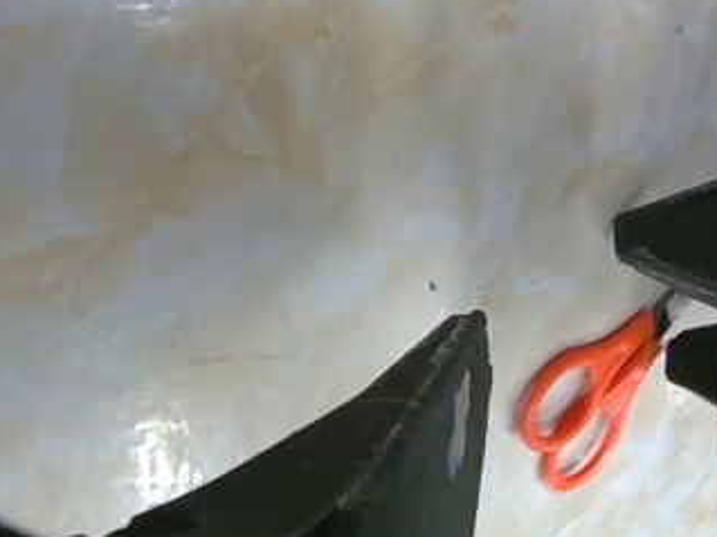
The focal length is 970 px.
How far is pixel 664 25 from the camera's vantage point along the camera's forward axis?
0.20 metres

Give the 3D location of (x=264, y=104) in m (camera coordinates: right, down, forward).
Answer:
(-0.013, -0.024, 0.149)

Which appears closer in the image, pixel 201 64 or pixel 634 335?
pixel 201 64

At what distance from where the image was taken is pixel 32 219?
13.7 centimetres

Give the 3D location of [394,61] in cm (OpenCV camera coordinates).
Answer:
(0.6, -3.4, 16.0)

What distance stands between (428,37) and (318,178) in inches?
1.15

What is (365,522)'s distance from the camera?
78 mm

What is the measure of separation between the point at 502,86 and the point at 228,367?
0.223 feet

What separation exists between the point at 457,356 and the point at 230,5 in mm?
57

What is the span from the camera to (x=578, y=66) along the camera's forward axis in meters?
0.18

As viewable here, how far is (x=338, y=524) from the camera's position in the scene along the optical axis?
78mm

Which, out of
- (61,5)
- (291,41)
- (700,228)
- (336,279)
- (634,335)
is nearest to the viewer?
(61,5)

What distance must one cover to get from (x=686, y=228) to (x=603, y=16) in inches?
1.91

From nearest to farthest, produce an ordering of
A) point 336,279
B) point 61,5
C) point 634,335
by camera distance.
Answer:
point 61,5 → point 336,279 → point 634,335

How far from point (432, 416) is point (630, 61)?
11.7cm

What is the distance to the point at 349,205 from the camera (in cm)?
16.7

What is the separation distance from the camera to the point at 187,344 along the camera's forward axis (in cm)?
16.1

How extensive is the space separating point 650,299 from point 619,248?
37mm

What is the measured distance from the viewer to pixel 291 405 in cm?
18.0

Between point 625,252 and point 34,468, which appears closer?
point 34,468

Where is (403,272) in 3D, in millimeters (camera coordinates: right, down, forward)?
(9, 1, 182)

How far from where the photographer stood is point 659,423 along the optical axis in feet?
0.89

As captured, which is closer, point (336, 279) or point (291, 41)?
point (291, 41)
